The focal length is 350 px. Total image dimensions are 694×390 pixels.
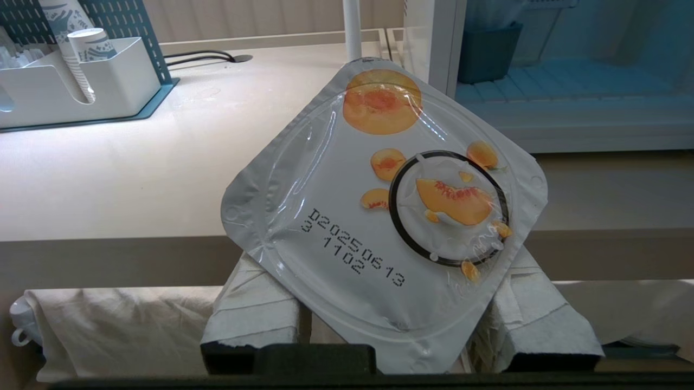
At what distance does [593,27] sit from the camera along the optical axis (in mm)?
539

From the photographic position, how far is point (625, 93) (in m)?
0.46

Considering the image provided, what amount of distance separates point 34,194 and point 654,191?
759 mm

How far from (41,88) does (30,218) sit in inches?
11.35

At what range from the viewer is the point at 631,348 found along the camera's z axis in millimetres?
708

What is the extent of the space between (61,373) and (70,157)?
519 mm

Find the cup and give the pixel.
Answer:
(379, 216)

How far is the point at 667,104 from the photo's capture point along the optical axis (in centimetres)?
43.6

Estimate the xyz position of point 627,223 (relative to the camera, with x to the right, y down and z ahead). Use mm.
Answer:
(287, 27, 363)

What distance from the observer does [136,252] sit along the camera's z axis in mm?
398

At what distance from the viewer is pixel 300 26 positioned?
0.90m

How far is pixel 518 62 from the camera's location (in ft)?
1.84

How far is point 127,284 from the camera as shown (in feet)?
1.45

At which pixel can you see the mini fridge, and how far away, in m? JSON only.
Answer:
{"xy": [434, 43], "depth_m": 0.360}

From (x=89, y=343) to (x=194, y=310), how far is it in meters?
0.26

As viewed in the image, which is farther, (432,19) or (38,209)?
(38,209)

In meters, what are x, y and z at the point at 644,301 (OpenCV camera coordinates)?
(0.516, 0.182, 0.613)

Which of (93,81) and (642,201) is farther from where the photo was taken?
(93,81)

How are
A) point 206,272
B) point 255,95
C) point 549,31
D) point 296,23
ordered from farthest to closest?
point 296,23 > point 255,95 > point 549,31 > point 206,272
